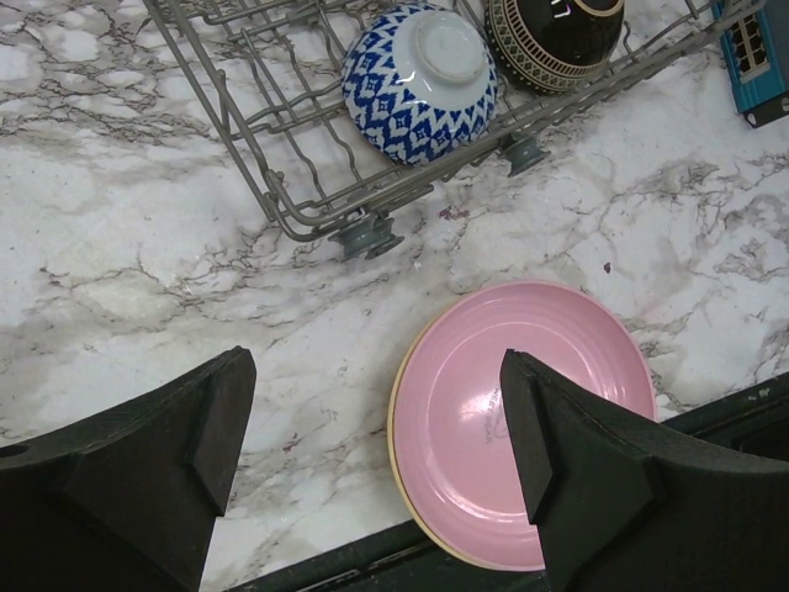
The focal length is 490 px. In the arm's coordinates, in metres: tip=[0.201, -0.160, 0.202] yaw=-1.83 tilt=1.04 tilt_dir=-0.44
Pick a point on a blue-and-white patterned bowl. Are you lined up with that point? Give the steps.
Blue-and-white patterned bowl: pixel (421, 83)
Spot straight below the gripper: (306, 367)
Error right in the image ~ 0.058 m
Error up in the image ~ 0.178 m
Image right, in the arm's axes = (cos(yaw), sin(yaw)) = (cos(-1.83), sin(-1.83)) = (-0.256, -0.967)
Image up, in the arm's axes = (-sin(yaw), cos(yaw)) = (0.967, -0.256)
Move = error right * image right + error up * image up = 0.058 * (-0.256, -0.967) + 0.178 * (0.967, -0.256) = (0.157, -0.102) m
Goal = tip + move = (0.201, -0.160) + (0.157, -0.102) = (0.358, -0.262) m
Distance to move = sqrt(0.157**2 + (-0.102)**2) = 0.187 m
Lined up (within 0.02 m)? 0.187 >= 0.02, so no
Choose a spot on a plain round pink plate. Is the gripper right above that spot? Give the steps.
Plain round pink plate: pixel (453, 461)
Spot straight below the gripper: (306, 367)
Error right in the image ~ 0.102 m
Error up in the image ~ -0.066 m
Image right, in the arm's axes = (cos(yaw), sin(yaw)) = (cos(-1.83), sin(-1.83)) = (-0.256, -0.967)
Image up, in the arm's axes = (-sin(yaw), cos(yaw)) = (0.967, -0.256)
Move = error right * image right + error up * image up = 0.102 * (-0.256, -0.967) + (-0.066) * (0.967, -0.256) = (-0.090, -0.082) m
Goal = tip + move = (0.201, -0.160) + (-0.090, -0.082) = (0.111, -0.242) m
Distance to move = sqrt((-0.090)**2 + (-0.082)**2) = 0.122 m
Lined up (within 0.02 m)? 0.122 >= 0.02, so no
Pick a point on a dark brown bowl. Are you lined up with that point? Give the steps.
Dark brown bowl: pixel (551, 46)
Spot straight below the gripper: (306, 367)
Error right in the image ~ 0.164 m
Error up in the image ~ 0.234 m
Image right, in the arm's axes = (cos(yaw), sin(yaw)) = (cos(-1.83), sin(-1.83)) = (-0.256, -0.967)
Image up, in the arm's axes = (-sin(yaw), cos(yaw)) = (0.967, -0.256)
Move = error right * image right + error up * image up = 0.164 * (-0.256, -0.967) + 0.234 * (0.967, -0.256) = (0.184, -0.218) m
Goal = tip + move = (0.201, -0.160) + (0.184, -0.218) = (0.385, -0.378) m
Distance to move = sqrt(0.184**2 + (-0.218)**2) = 0.285 m
Lined up (within 0.02 m)? 0.285 >= 0.02, so no
